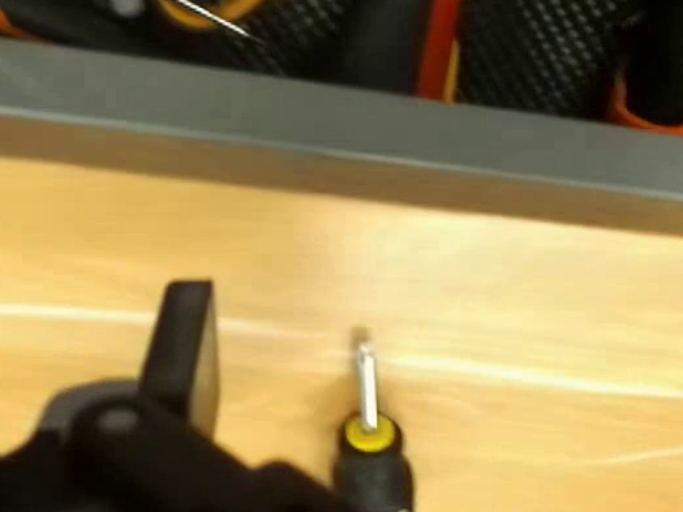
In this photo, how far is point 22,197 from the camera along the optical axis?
0.952ft

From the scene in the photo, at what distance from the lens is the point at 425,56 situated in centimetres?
39.4

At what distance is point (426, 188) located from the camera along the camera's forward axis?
0.322 m

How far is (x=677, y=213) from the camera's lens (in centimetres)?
34.5

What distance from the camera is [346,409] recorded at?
358 mm

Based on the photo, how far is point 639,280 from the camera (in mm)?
336

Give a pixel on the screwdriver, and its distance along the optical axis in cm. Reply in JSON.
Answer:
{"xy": [376, 474], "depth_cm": 35.3}
